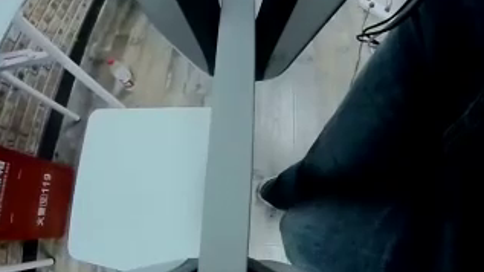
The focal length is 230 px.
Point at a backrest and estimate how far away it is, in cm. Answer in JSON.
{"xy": [225, 103], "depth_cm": 9.8}
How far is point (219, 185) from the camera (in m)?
0.089
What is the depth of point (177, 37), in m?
0.101
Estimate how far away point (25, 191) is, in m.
0.720
